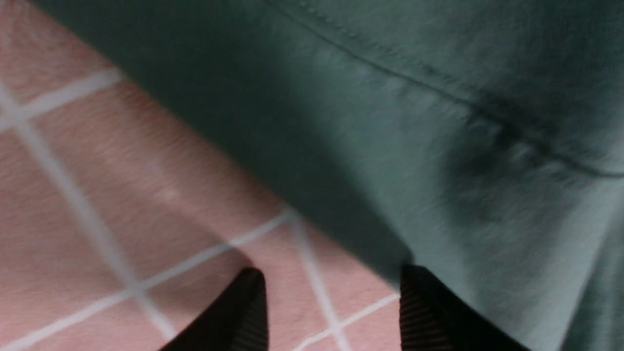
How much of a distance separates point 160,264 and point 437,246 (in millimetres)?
73

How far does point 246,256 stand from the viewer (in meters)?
0.111

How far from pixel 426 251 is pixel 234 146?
6.3 cm

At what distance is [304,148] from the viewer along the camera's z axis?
99mm

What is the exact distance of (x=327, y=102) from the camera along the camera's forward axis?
3.69 inches

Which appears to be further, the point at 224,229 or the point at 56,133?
the point at 224,229

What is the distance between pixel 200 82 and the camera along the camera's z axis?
86 mm

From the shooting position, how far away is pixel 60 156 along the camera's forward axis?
8.5 centimetres

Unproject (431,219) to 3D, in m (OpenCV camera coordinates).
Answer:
(0.030, 0.010, 0.119)

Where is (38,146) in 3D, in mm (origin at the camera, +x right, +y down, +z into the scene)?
(-52, -7, 82)

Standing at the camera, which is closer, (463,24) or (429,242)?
(463,24)

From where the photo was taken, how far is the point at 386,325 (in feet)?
0.472

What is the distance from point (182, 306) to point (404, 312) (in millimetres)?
56

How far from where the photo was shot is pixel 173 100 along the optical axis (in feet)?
0.282

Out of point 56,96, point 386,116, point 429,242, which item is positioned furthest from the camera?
point 429,242

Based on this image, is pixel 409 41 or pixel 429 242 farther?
pixel 429 242

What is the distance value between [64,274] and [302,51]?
0.070 meters

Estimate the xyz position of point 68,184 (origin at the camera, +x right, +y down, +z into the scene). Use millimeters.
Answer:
(-50, 0, 88)

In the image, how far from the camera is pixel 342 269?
12.5 cm

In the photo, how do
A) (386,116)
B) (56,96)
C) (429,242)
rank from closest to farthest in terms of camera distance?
(56,96) < (386,116) < (429,242)

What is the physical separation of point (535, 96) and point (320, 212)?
5.9 cm

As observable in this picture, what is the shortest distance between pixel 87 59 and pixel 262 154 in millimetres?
38

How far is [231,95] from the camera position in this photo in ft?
0.291
